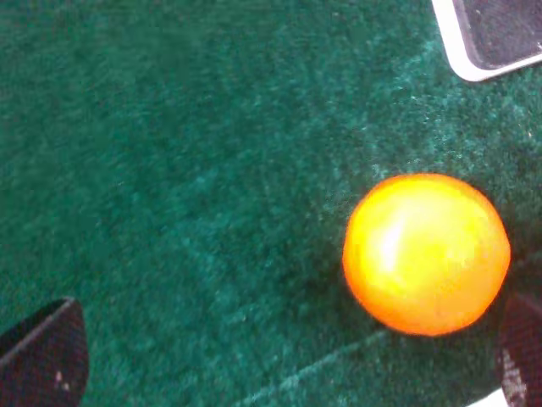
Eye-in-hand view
the unmoved orange fruit at (425, 253) width (mm) ... 74
the unmoved orange fruit at (425, 253) depth value (mm) ... 223
